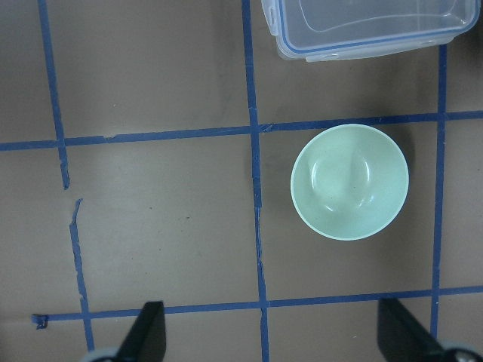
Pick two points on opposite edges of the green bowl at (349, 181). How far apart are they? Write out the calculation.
Physical span ≈ 13.4 cm
Opposite edges: (307, 224), (392, 140)
Span in pixels = √((392 − 307)² + (224 − 140)²) = 120 px
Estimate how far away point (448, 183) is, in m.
0.456
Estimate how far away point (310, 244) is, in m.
0.469
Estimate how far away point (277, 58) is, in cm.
42.8
